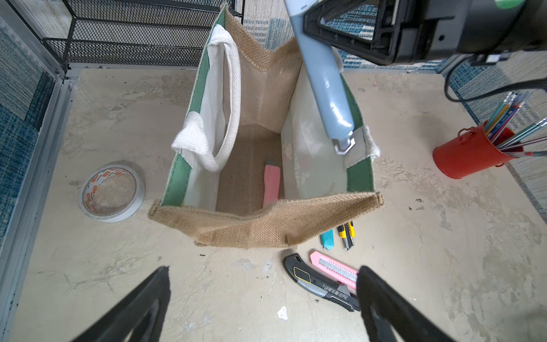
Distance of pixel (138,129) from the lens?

Maybe 40.0 cm.

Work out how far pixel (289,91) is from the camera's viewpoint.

Close to 32.1 cm.

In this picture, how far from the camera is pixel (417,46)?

Maybe 13.8 cm.

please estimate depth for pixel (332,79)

19.2 cm from the camera.

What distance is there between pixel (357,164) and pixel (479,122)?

Looks like 78.9 cm.

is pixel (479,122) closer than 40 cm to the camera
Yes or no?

no

